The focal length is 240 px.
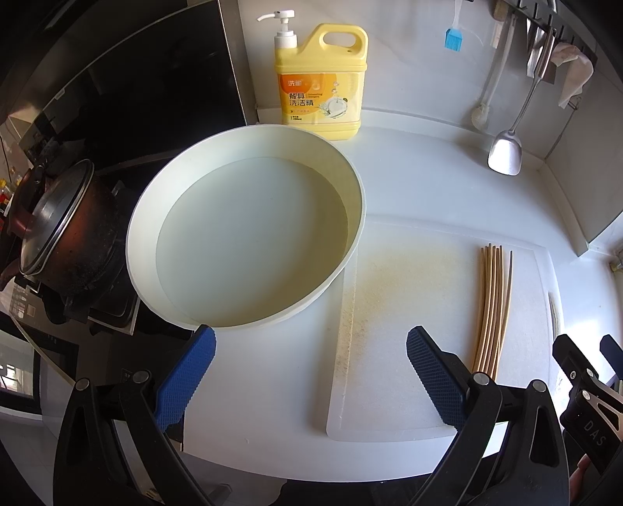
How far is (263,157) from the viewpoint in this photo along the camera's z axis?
1.123ft

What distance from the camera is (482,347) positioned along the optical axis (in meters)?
0.209

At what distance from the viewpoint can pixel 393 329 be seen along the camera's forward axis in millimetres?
239

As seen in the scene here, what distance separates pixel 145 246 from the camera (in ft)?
0.840

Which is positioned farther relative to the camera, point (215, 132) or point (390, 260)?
point (215, 132)

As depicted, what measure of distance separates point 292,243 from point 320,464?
252mm

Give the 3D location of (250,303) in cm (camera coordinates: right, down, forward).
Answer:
(-6.4, 4.6, 24.5)

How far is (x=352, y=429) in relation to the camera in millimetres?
195

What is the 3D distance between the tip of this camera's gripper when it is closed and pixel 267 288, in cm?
13.0

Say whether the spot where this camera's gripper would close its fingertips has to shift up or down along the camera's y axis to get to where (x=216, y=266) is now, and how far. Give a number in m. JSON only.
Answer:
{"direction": "up", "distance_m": 0.028}

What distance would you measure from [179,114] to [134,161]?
0.202 metres

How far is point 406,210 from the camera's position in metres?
0.318

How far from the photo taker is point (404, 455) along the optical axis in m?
0.176

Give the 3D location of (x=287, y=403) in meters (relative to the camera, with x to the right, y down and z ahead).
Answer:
(-0.025, 0.149, 0.215)

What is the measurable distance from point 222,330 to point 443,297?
24.0 cm

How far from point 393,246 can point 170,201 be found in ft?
1.056

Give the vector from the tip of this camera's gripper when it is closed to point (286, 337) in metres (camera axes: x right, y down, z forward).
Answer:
(-0.027, 0.049, 0.119)

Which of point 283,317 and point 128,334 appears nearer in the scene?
point 283,317

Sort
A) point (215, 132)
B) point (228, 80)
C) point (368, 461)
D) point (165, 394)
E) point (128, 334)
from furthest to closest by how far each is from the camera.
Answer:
point (215, 132)
point (228, 80)
point (128, 334)
point (368, 461)
point (165, 394)

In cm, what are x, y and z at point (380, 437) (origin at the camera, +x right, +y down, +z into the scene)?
(7.0, 18.2, 18.8)

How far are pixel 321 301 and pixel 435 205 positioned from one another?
227mm

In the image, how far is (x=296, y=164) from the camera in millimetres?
335

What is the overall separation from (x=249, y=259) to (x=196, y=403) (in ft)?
0.602

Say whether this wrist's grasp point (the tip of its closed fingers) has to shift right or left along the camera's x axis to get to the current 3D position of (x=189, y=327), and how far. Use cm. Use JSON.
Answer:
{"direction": "left", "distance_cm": 10.4}

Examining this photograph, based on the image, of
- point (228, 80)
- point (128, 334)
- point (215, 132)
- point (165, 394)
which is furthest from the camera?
point (215, 132)

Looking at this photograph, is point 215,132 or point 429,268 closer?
point 429,268

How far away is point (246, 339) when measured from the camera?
250 millimetres
